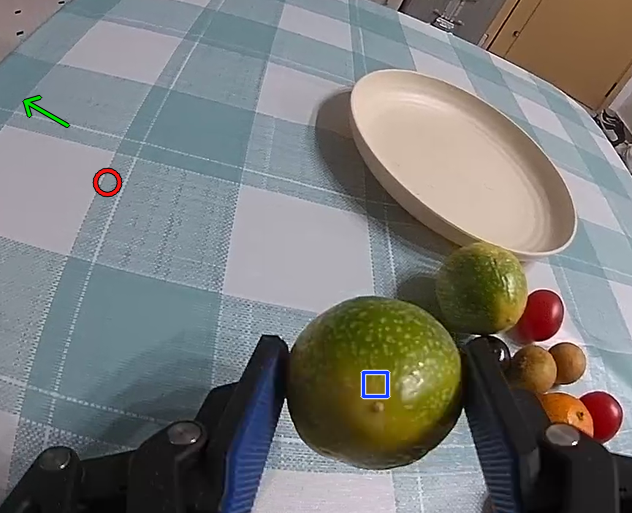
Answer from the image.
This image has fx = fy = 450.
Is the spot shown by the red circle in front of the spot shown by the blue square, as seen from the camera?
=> no
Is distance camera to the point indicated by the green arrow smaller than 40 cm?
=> yes
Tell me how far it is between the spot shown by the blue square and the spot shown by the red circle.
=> Best guess: 18.1 cm.
